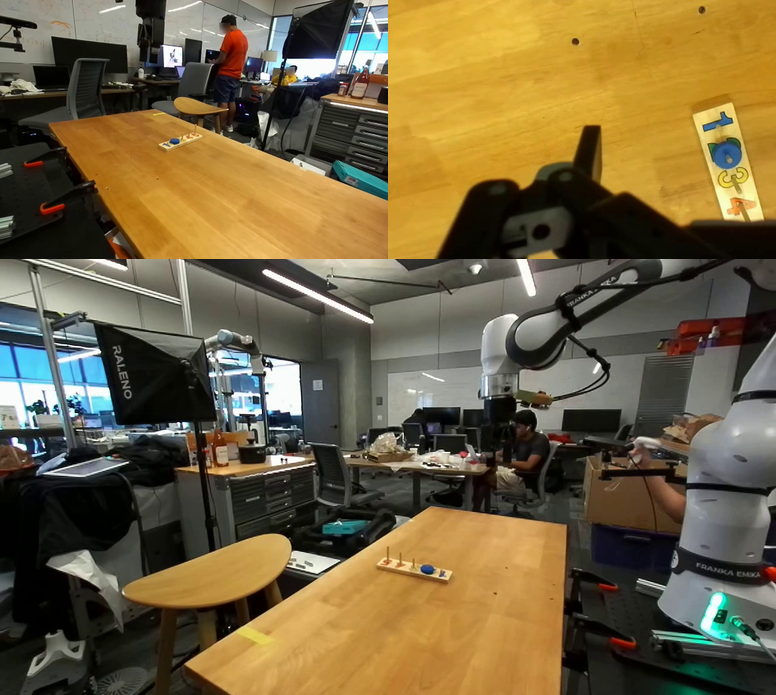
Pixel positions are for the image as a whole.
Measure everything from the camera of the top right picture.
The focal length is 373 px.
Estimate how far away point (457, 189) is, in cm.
52.4
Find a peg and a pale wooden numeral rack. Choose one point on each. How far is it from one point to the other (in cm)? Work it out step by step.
Peg: at (728, 159), depth ≈ 49.5 cm
Pale wooden numeral rack: at (724, 193), depth ≈ 52.3 cm
Gap across the image ≈ 5.2 cm
Depth gap = 52.3 - 49.5 = 2.8 cm
Straight-line distance = √(gap across the image² + depth gap²) = √(5.2² + 2.8²) = 5.9 cm
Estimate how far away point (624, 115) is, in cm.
49.4
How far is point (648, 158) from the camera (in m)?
0.512
